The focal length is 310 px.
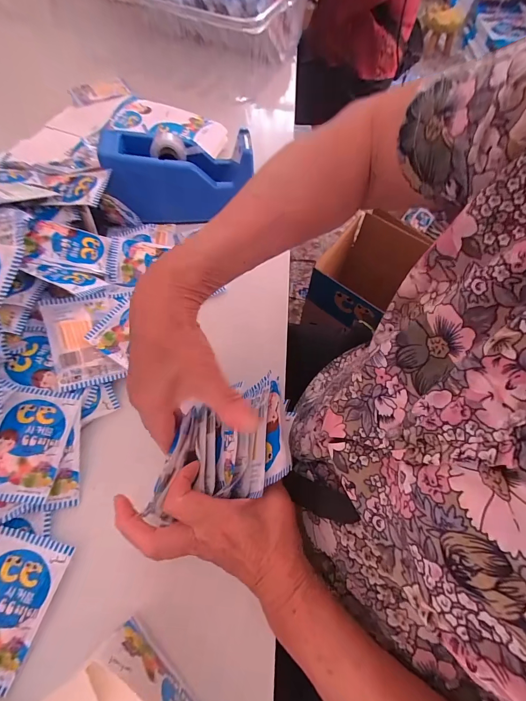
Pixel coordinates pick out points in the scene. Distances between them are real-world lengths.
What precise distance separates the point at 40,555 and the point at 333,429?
0.272 metres

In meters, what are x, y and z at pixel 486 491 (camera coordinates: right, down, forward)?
(0.116, 0.074, 0.159)

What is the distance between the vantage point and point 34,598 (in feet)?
0.829

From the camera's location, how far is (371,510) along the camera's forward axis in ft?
0.681

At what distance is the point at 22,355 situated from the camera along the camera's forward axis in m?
0.322

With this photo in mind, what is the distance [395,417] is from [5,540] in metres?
0.340

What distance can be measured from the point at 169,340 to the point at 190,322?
1.9 cm

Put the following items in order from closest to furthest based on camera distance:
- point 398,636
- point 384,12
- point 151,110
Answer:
point 398,636 < point 151,110 < point 384,12

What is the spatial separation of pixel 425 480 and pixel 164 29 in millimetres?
918

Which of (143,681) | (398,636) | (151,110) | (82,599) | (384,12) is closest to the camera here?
(143,681)

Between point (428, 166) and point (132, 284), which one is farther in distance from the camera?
point (132, 284)

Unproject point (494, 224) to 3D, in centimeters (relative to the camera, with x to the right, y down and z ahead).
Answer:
(14.2, -7.7, 19.2)

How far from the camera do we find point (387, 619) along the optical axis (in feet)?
0.751

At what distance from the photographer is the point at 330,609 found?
0.229 metres

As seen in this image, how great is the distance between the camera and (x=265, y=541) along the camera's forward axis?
9.41 inches

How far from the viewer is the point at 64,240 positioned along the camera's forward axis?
1.209 feet

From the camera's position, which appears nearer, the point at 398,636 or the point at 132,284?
the point at 398,636

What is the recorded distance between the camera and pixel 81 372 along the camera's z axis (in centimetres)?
32.9

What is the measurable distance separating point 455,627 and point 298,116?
1309 mm

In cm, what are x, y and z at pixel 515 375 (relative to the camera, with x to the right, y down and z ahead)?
(12.8, 1.3, 15.7)

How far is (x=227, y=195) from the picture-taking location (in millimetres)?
443

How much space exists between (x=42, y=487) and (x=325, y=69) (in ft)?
4.175

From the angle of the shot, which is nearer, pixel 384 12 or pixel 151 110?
pixel 151 110
